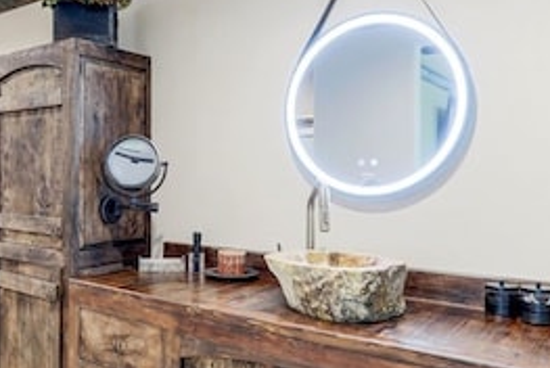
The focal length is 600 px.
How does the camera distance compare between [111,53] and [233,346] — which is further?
[111,53]

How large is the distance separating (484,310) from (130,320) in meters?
1.13

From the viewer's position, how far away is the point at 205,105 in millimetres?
2592

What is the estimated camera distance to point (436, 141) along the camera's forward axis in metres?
2.12

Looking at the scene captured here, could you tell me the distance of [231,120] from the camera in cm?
253

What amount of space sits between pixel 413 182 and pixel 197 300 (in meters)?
0.83

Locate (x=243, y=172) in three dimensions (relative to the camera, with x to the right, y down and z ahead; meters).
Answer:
(-0.15, -0.05, 2.50)

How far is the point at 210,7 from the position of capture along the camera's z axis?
2.59m

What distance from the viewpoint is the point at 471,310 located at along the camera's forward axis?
2002 millimetres

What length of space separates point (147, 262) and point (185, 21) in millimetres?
1084

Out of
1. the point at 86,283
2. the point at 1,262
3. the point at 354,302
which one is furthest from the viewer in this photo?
the point at 1,262

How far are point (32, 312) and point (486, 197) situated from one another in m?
1.85

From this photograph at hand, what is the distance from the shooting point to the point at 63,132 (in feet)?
7.70

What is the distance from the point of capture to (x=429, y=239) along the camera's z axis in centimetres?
213

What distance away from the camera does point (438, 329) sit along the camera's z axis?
1743 millimetres

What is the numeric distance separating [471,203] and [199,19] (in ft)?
4.44

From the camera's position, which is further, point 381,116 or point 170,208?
point 170,208

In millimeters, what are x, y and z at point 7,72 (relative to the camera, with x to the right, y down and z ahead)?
(-1225, -512, 2576)

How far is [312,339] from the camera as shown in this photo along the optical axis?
5.42ft

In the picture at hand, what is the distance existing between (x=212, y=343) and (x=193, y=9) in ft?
4.95

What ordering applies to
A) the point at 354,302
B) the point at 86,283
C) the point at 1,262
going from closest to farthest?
the point at 354,302, the point at 86,283, the point at 1,262

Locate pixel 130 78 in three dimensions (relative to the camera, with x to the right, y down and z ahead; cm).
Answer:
(-66, -48, 263)

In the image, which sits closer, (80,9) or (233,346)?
(233,346)
